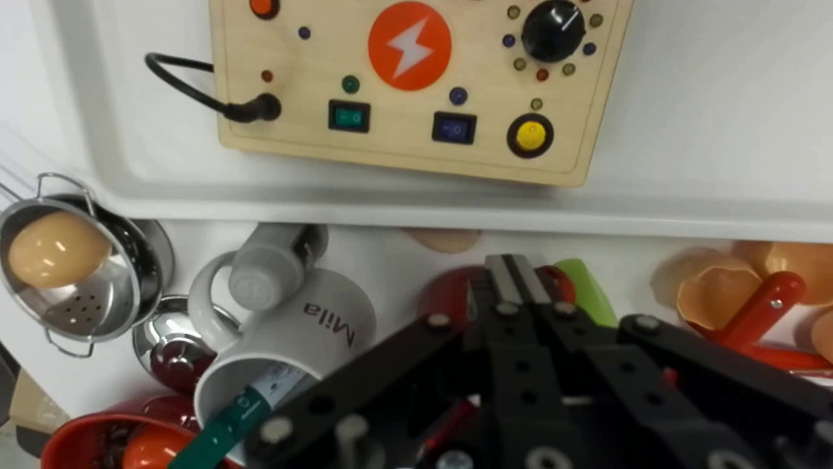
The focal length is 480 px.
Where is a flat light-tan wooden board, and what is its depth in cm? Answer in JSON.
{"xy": [407, 108], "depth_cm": 23.6}
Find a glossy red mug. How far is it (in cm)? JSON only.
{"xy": [449, 290], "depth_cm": 28.7}
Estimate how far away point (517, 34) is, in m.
0.22
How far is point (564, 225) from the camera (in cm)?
26.2
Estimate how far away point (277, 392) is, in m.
0.26
